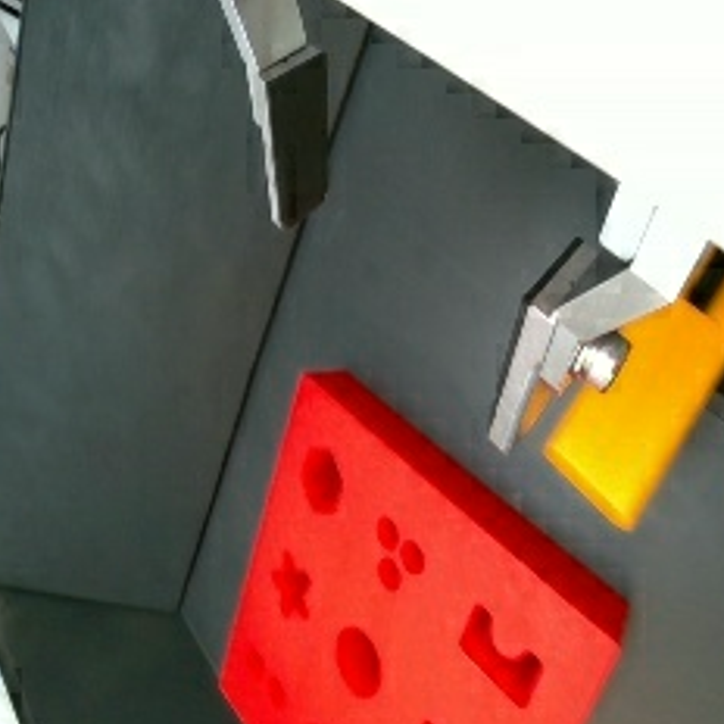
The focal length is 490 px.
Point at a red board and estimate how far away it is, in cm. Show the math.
Pixel: (401, 625)
Edge pixels: (253, 563), (614, 664)
Span in the image = √((614 - 253)² + (664 - 563)²) = 375 px
Real span ≈ 25.4 cm
Depth = focal length × real span / span in the image = 490 × 25.4 / 375 = 33.2 cm
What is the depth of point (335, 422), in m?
0.333
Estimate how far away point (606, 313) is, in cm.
9.8
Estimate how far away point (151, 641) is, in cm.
50.0
